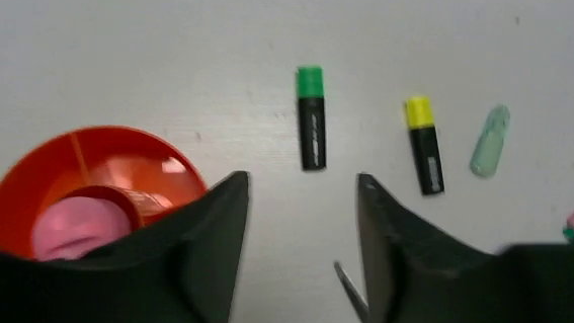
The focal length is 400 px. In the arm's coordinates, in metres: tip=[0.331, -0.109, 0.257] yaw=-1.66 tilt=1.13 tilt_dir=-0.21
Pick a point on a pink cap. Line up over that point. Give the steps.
Pink cap: at (77, 224)
Going straight down, the gripper lands at: (250, 209)
Error right in the picture ≈ -0.103 m
Error up in the picture ≈ -0.016 m
Picture right, in the arm's axes = (cos(yaw), sin(yaw)) = (cos(-1.66), sin(-1.66)) = (-0.089, -0.996)
Picture up, in the arm's axes = (-sin(yaw), cos(yaw)) = (0.996, -0.089)
Move = error right × picture right + error up × picture up = -0.103 × (-0.089, -0.996) + (-0.016) × (0.996, -0.089) = (-0.007, 0.104) m
New position = tip + move = (0.331, -0.109) + (-0.007, 0.104) = (0.324, -0.005) m
Distance to move = √((-0.007)² + 0.104²) = 0.104 m
Already lined up (within 0.02 m)? 0.104 ≥ 0.02, so no
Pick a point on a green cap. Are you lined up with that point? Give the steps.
Green cap: at (309, 76)
Going straight down, the gripper lands at: (250, 209)
Error right in the picture ≈ 0.052 m
Error up in the picture ≈ 0.133 m
Picture right, in the arm's axes = (cos(yaw), sin(yaw)) = (cos(-1.66), sin(-1.66)) = (-0.089, -0.996)
Picture up, in the arm's axes = (-sin(yaw), cos(yaw)) = (0.996, -0.089)
Move = error right × picture right + error up × picture up = 0.052 × (-0.089, -0.996) + 0.133 × (0.996, -0.089) = (0.128, -0.064) m
New position = tip + move = (0.331, -0.109) + (0.128, -0.064) = (0.459, -0.173) m
Distance to move = √(0.128² + (-0.064)²) = 0.143 m
Lined up (within 0.02 m)? 0.143 ≥ 0.02, so no
